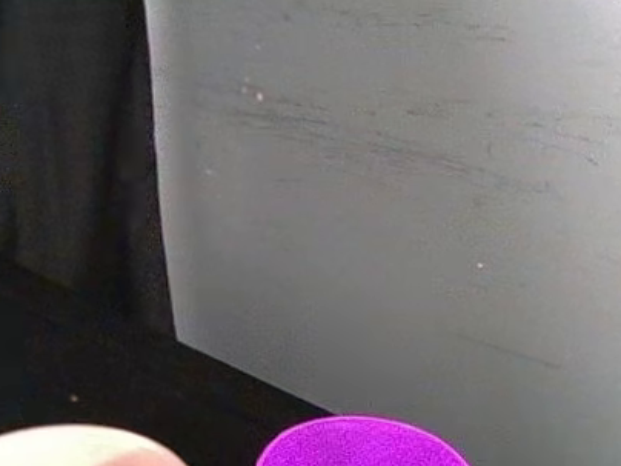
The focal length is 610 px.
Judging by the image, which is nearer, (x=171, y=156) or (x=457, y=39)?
(x=457, y=39)

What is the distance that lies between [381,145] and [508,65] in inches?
6.56

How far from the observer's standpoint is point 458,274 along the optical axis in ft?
2.306

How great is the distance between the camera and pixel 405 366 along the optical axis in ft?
2.533

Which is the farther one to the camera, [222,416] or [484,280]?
[484,280]

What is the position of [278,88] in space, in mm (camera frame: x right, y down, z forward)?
(-40, -184, 791)

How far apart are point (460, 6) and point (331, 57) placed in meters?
0.165

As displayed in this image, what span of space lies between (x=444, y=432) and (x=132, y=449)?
21.98 inches

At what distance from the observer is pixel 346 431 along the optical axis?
0.154 m

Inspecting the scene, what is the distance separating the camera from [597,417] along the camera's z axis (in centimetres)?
64.7

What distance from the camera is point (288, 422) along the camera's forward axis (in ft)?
1.435

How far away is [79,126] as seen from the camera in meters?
0.850

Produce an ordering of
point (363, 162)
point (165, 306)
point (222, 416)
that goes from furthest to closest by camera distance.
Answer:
point (165, 306)
point (363, 162)
point (222, 416)

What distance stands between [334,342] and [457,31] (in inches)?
16.62

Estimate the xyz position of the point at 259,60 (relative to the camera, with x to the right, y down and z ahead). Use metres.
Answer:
(-0.066, -0.222, 0.799)

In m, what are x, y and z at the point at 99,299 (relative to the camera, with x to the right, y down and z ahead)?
(-0.313, 0.098, 0.894)

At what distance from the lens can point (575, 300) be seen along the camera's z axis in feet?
2.080

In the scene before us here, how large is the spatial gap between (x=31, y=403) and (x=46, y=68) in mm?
534

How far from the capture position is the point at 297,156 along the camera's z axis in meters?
0.796

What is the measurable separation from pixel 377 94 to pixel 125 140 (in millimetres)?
348

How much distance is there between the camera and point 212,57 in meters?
0.843

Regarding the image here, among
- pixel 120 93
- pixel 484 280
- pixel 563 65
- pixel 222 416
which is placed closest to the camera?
pixel 222 416

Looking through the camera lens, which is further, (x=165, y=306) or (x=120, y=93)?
(x=165, y=306)
